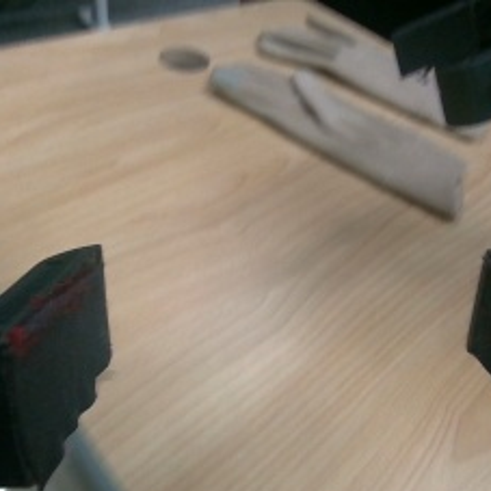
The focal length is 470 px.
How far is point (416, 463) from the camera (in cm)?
22.8
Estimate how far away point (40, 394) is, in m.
0.07
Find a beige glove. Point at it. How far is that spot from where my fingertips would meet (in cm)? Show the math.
Where the fingertips would meet: at (286, 291), depth ≈ 11.4 cm
Beige glove: at (390, 156), depth ≈ 37.8 cm
Ahead = object depth − fingertip depth = 37.8 − 11.4 = 26.4 cm
Right of the fingertips ≈ 10.6 cm
Down from the fingertips ≈ -9.1 cm
Distance = √(ahead² + right² + down²) = √(26.4² + 10.6² + (-9.1)²) = 29.9 cm
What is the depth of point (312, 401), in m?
0.24
